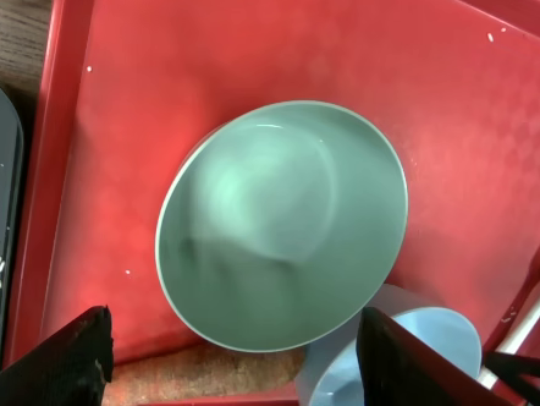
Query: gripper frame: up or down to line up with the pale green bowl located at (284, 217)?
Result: down
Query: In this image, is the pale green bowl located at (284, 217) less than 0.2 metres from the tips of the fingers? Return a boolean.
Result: true
